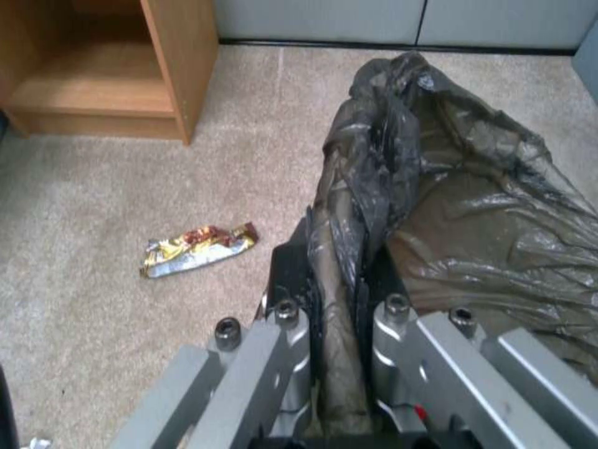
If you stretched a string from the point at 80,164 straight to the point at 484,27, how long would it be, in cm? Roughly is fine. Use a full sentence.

The Euclidean distance from the point at 80,164 to the point at 484,27 measures 100 cm.

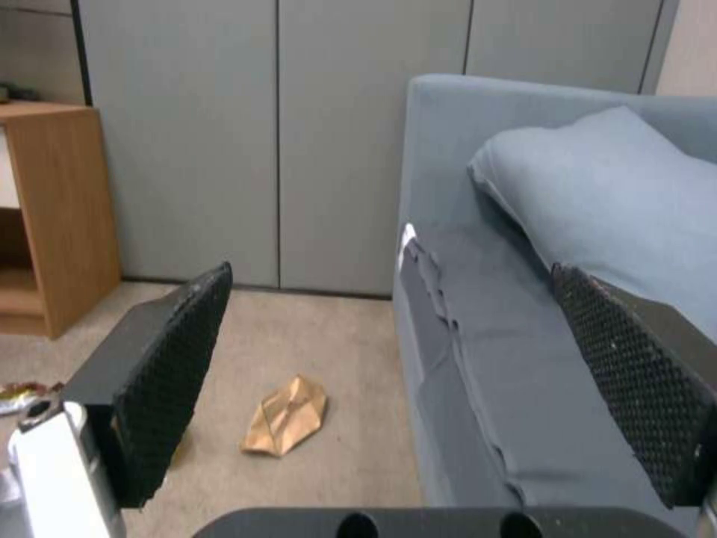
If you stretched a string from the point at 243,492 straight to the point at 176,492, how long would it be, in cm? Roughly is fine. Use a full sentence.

The Euclidean distance from the point at 243,492 to the point at 176,492 measures 11 cm.

